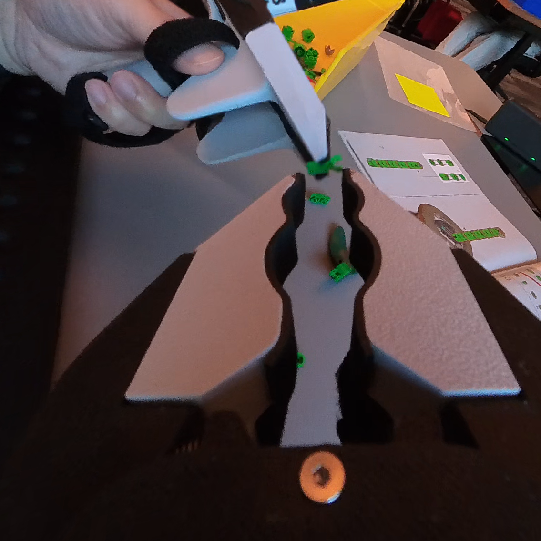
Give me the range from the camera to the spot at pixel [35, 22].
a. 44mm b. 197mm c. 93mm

b

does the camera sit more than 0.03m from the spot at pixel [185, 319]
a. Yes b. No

a

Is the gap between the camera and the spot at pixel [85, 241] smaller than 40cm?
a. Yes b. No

a

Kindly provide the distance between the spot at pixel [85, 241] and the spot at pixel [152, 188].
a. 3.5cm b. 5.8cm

b

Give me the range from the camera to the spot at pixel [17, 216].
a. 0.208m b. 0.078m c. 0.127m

a

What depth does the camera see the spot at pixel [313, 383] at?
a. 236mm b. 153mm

a

